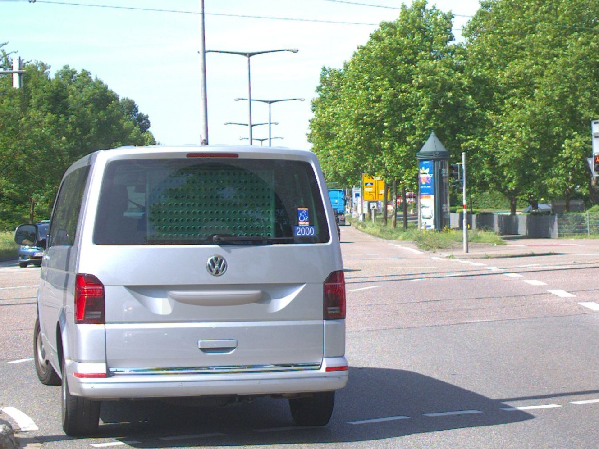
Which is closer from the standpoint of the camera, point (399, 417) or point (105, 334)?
point (105, 334)

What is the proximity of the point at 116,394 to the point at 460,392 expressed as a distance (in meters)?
4.20

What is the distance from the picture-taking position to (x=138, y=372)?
374 inches

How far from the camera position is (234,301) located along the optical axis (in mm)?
9625

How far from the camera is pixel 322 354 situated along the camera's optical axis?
9.71 metres

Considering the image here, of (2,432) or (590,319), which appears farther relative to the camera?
(590,319)

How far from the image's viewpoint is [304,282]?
9.68 m

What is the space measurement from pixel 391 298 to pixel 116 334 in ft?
51.5

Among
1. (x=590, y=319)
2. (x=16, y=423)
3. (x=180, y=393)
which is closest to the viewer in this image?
(x=180, y=393)

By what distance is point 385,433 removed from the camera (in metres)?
10.6

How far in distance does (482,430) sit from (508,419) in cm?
62

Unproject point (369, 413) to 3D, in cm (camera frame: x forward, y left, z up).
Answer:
(1162, -53, -141)

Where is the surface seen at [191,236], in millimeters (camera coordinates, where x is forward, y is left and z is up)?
(9772, 685, -74)

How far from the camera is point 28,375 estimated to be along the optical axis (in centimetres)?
1492

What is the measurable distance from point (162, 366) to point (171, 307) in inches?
14.5

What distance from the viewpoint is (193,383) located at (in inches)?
375

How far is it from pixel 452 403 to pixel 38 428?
10.7 feet

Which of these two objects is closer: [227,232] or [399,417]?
[227,232]

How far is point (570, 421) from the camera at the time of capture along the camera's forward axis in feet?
36.7

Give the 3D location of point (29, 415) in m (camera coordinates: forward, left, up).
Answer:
(11.75, 2.05, -1.44)

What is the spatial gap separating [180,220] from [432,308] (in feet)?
43.9

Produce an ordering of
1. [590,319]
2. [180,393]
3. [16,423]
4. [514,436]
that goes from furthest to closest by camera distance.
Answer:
[590,319], [16,423], [514,436], [180,393]

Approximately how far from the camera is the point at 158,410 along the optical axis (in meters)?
9.53
